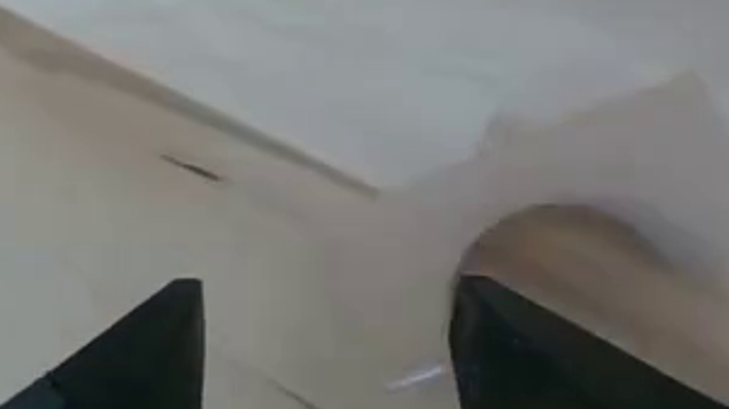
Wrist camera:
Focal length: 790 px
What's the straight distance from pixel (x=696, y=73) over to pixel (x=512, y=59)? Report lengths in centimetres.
Approx. 3.1 cm.
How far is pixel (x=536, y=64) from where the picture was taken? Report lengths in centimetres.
Approx. 14.9 cm.
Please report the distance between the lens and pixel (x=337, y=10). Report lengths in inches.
Approx. 6.1 in.
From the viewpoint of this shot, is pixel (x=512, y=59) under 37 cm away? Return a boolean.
True
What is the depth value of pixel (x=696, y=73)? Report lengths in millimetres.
Approx. 146 mm.
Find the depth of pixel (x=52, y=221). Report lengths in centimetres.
Approx. 16.3 cm.
